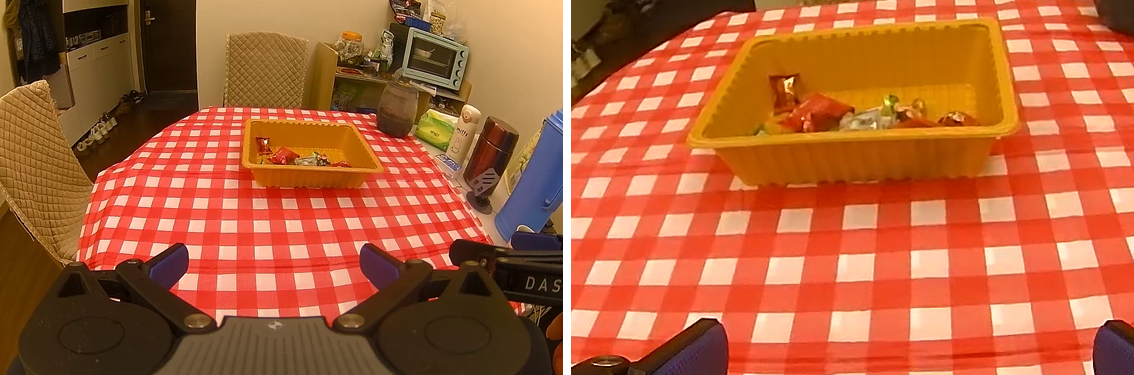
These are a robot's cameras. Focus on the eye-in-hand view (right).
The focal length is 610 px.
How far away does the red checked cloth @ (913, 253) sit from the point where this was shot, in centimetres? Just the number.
46.8

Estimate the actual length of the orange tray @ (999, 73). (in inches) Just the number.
11.0

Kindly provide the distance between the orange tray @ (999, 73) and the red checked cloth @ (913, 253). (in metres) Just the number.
0.186

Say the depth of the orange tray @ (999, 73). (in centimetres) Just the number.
54.2

